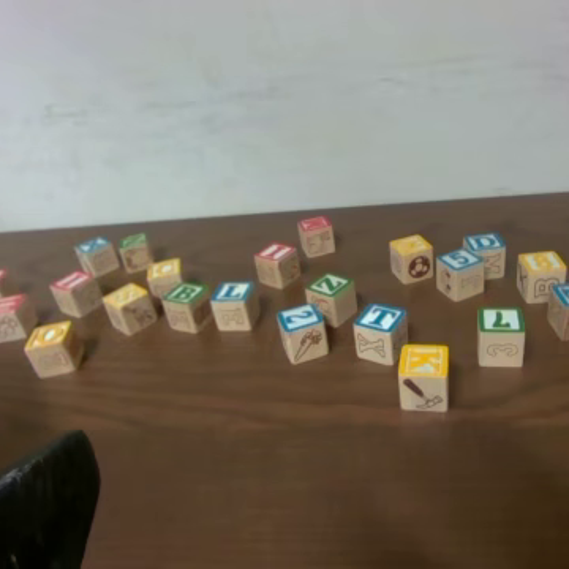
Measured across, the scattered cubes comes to 3.6 centimeters.
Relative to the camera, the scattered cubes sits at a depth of 35.6 centimeters.
